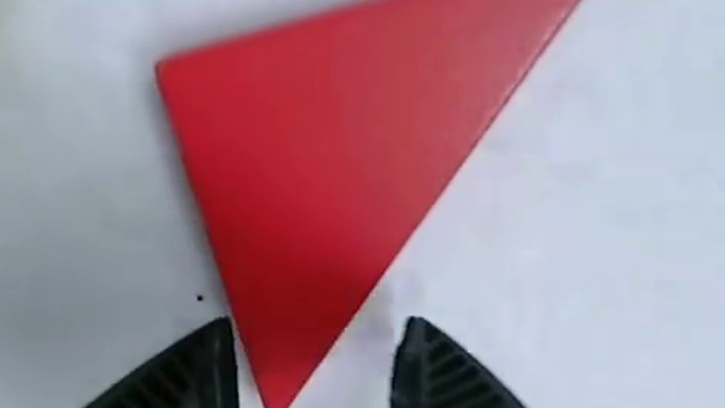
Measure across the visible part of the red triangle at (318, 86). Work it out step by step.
Physical size: about 3.9 cm
Edge pixels: (246, 35), (449, 181)
Apparent size = sqrt((449 - 246)^2 + (181 - 35)^2) = 250 px
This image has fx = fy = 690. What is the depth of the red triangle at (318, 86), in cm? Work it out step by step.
Depth = focal length * physical size / apparent size = 690 * 3.9 / 250 = 10.8 cm
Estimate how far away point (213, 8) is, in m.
0.109
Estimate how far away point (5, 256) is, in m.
0.126
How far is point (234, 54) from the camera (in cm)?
10.6
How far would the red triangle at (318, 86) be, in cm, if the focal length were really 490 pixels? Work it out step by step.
Depth = focal length * physical size / apparent size = 490 * 3.9 / 250 = 7.6 cm
